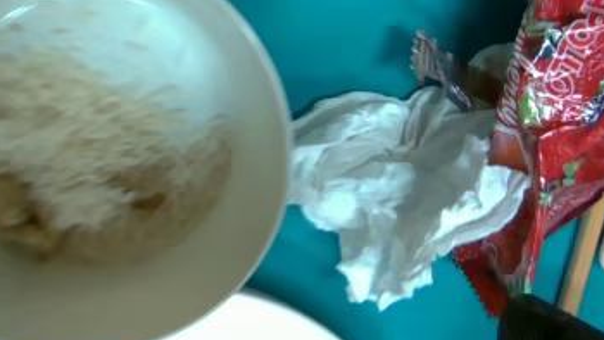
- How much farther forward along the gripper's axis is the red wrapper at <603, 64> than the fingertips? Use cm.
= 7.2
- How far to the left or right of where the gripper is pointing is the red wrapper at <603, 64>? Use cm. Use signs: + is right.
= +10.2
